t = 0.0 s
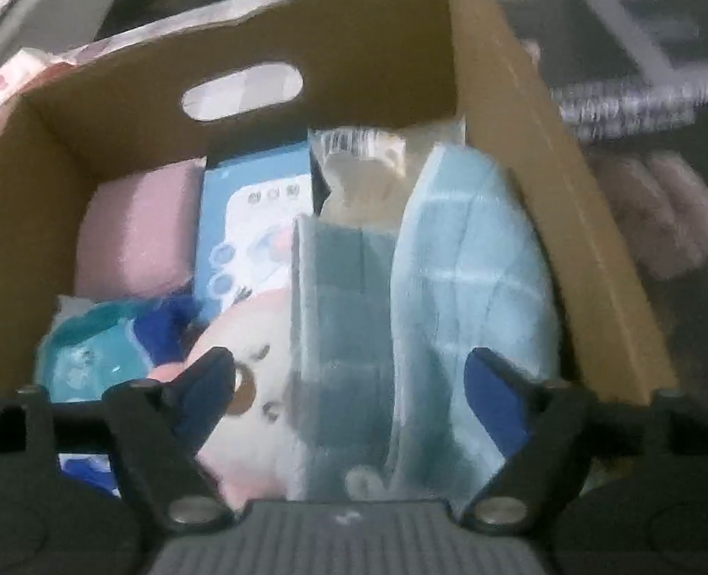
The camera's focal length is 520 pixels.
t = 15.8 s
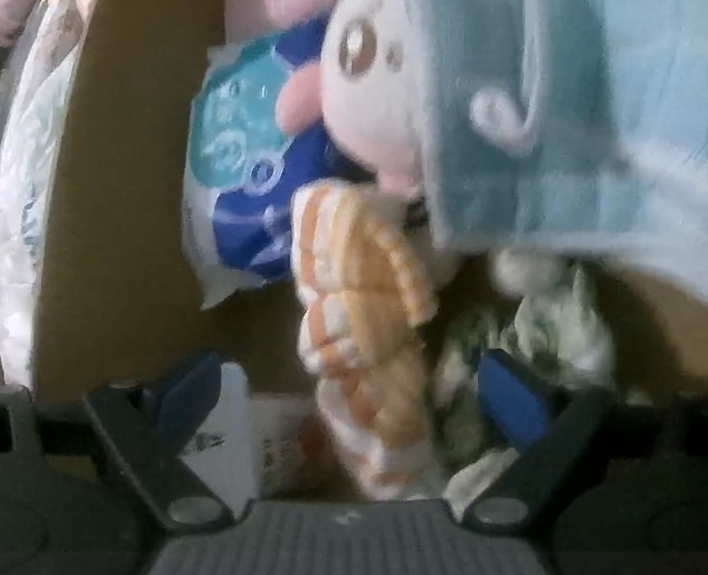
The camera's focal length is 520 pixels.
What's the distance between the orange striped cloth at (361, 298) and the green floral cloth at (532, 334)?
Approximately 0.056 metres
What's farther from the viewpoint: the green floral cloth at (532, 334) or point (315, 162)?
Point (315, 162)
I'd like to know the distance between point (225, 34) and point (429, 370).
Approximately 0.254 metres
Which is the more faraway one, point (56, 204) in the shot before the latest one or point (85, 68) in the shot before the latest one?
Point (56, 204) in the shot before the latest one
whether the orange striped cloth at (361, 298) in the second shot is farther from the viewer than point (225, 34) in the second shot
No
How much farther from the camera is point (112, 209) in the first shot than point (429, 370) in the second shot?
0.140 metres
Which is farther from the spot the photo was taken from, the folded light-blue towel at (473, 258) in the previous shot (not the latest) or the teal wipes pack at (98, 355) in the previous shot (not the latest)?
The teal wipes pack
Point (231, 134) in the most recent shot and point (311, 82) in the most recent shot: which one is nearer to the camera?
Point (311, 82) in the most recent shot
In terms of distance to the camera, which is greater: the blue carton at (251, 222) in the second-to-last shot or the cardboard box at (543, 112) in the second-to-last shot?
The blue carton
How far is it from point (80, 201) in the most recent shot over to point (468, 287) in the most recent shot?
Approximately 0.181 metres
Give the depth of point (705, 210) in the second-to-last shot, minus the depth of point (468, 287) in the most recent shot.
0.150 metres
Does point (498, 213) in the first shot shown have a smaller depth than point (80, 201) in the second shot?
Yes
